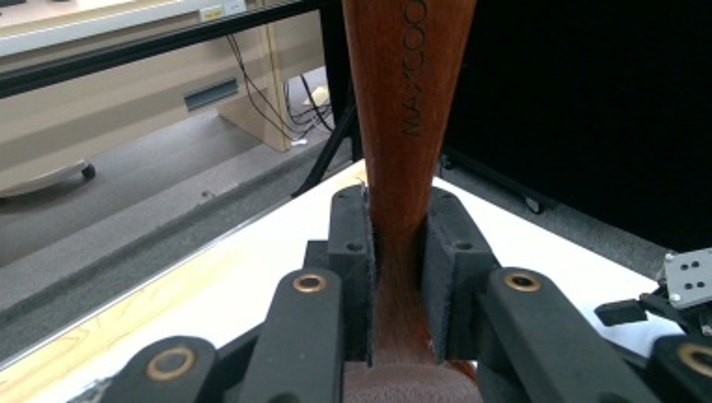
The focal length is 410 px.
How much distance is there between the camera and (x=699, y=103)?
1.01 meters

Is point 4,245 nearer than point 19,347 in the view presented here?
No

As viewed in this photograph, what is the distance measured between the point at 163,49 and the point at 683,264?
1.10 metres

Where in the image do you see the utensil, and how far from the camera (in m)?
[405,92], 0.070 m

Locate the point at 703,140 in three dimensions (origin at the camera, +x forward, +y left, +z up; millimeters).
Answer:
(1052, -899, 157)

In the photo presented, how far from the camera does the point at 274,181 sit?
170.8cm

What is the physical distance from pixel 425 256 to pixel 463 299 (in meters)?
0.02

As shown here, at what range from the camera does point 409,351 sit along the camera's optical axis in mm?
112

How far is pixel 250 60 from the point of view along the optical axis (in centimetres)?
154.6

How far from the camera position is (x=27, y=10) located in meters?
1.09

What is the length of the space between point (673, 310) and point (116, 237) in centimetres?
159.1

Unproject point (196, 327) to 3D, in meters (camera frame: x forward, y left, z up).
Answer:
(0.449, 0.178, -0.141)

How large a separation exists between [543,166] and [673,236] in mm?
425

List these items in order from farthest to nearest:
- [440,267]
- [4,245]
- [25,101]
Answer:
[4,245]
[25,101]
[440,267]

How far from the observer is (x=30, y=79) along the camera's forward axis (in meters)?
0.83

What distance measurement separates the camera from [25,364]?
43.5 centimetres

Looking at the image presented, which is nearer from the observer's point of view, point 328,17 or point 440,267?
point 440,267

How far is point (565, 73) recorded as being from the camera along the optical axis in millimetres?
1196
